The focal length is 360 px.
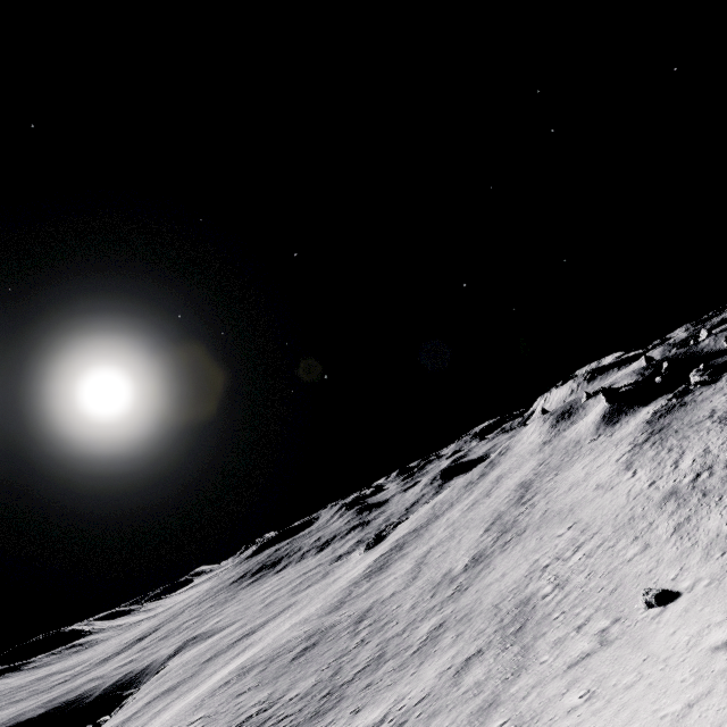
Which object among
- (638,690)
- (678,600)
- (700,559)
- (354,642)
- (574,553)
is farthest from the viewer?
(354,642)

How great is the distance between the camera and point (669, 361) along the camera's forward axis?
7550 cm

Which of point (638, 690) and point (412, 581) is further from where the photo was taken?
point (412, 581)

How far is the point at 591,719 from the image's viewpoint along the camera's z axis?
1227 centimetres

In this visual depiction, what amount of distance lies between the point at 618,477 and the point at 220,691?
50321 millimetres

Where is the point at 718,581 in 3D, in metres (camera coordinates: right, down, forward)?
(14.72, 9.02, 15.07)

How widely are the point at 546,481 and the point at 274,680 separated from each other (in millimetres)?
41843

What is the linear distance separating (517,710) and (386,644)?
2078 centimetres

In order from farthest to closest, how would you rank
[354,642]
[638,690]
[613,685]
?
[354,642]
[613,685]
[638,690]

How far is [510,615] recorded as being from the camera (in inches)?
1008

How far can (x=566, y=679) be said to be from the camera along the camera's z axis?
50.4ft

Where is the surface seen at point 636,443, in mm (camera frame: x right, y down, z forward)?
(32294, 9467, 42969)

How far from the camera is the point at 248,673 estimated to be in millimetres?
44281

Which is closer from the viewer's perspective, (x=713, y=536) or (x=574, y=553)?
(x=713, y=536)

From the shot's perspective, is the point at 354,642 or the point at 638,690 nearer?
the point at 638,690

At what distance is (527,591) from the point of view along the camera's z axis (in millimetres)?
27297

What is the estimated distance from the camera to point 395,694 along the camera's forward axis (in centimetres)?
2430

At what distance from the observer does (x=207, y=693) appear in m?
45.2

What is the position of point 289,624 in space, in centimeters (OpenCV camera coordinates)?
(-1339, 4693, 6544)

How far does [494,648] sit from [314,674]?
20.9 metres

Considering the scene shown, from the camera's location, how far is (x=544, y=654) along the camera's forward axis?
61.3ft

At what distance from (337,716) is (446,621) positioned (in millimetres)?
10663

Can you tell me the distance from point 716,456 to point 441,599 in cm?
2620
